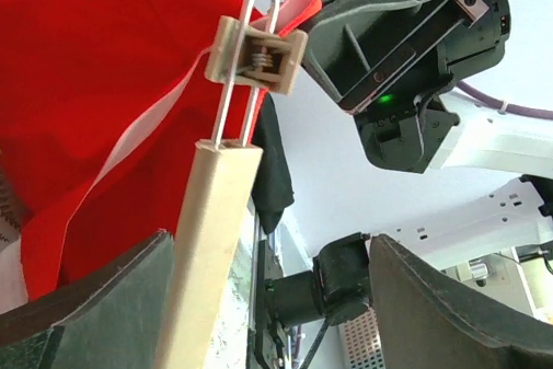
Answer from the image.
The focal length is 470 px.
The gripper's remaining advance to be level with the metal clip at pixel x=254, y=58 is 0.058 meters.
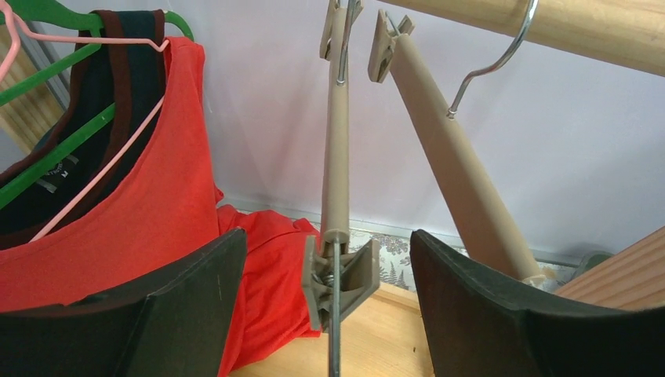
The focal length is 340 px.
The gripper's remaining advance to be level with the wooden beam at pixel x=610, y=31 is 0.057 meters.
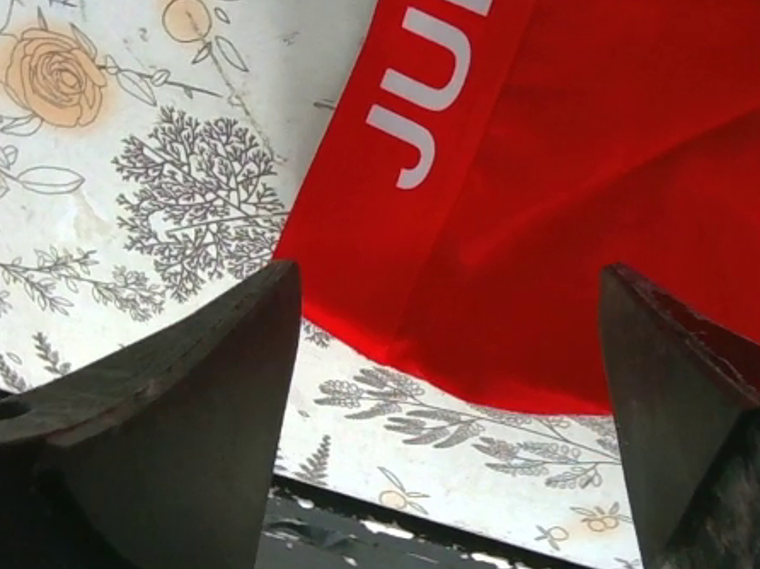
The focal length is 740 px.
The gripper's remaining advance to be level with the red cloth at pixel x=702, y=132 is 0.031 meters.
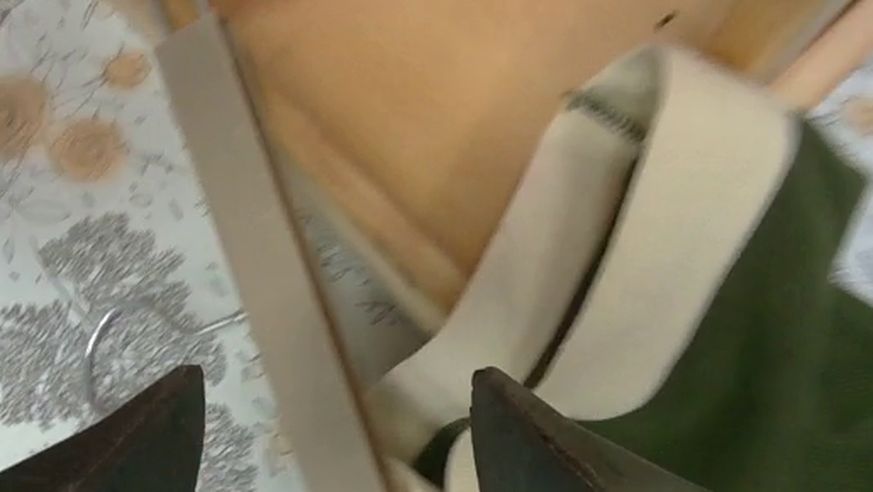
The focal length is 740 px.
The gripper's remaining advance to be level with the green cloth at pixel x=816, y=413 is 0.044 meters.
